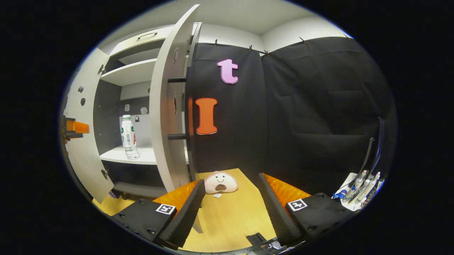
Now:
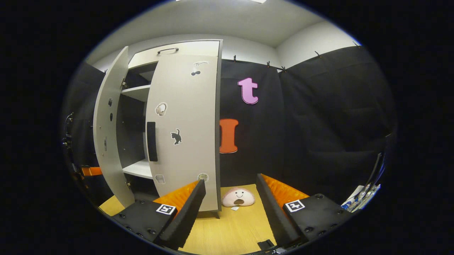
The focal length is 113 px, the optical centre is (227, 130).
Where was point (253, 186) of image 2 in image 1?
[235, 171]
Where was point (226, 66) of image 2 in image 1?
[206, 48]
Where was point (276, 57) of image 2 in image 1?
[261, 43]
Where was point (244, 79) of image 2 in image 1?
[223, 60]
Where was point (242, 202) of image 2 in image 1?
[224, 187]
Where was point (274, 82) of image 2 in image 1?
[256, 64]
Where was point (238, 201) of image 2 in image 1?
[219, 187]
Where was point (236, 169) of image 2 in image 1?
[216, 152]
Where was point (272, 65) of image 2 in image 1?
[255, 49]
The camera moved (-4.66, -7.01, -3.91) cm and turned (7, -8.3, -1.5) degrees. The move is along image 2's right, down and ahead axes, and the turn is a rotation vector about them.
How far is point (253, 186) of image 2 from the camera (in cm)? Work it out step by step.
Match in image 1: (235, 171)
Lens distortion: too large to triangulate
Depth by eye: about 94.3 cm
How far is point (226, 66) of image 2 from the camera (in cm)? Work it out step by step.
Match in image 1: (206, 48)
Lens distortion: too large to triangulate
Depth by eye: about 99.1 cm
